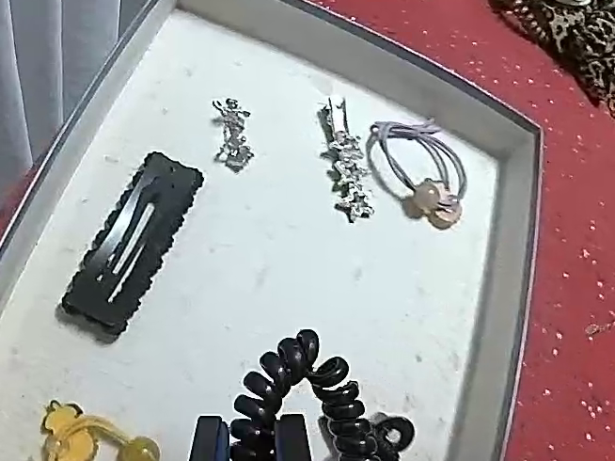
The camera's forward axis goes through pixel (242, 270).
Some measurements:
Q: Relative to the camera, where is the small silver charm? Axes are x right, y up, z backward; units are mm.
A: (-8, 71, -264)
